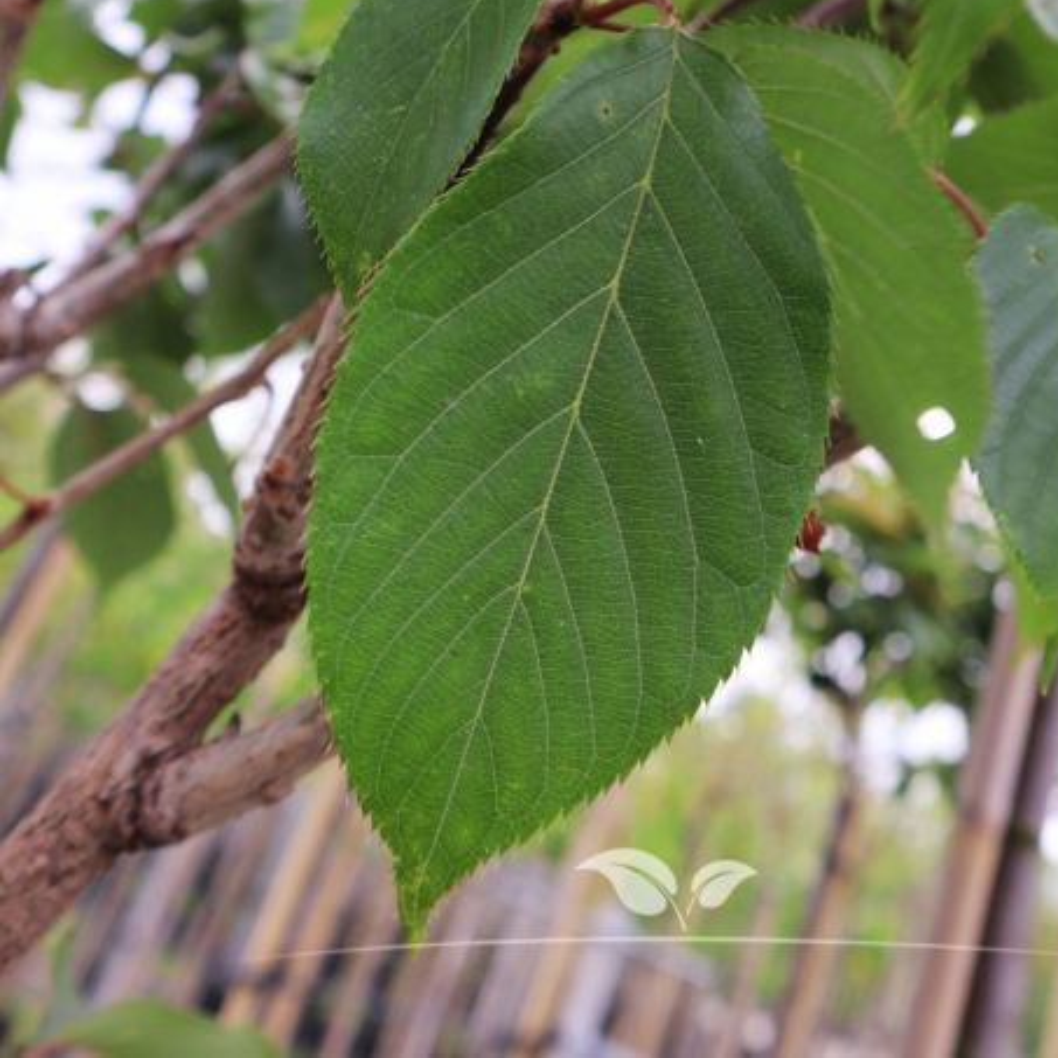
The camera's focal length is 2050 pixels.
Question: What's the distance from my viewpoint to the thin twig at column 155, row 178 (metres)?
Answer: 0.46 m.

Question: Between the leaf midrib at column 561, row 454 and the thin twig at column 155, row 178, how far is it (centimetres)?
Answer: 25 cm.

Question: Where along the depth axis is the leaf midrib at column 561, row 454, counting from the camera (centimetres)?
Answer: 24 cm.

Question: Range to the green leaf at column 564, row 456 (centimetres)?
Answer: 24 cm.

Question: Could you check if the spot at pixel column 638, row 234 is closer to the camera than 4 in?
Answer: No.

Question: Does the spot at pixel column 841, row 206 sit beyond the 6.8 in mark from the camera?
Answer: Yes.

